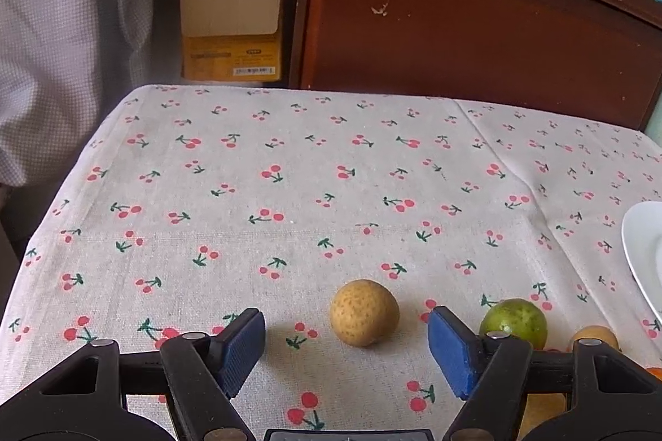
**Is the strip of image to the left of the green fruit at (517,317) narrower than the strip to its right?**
no

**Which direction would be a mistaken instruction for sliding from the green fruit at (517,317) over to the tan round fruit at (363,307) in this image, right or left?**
right

